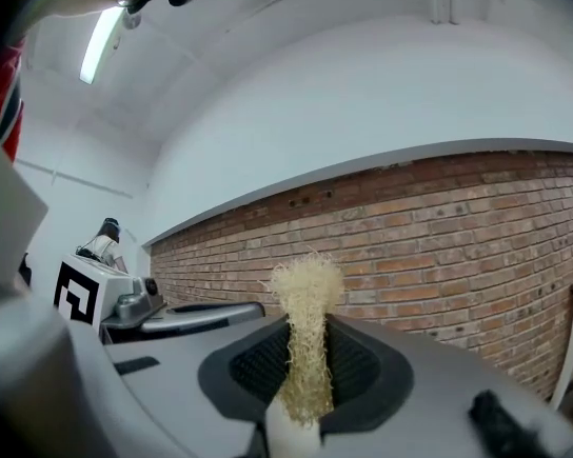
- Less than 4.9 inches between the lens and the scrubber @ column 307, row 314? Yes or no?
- yes
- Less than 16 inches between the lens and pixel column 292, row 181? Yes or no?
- no
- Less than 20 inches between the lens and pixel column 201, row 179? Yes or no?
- no
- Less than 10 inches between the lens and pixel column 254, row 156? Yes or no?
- no
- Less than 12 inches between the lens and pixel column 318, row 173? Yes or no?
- no
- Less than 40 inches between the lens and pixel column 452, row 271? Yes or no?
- yes
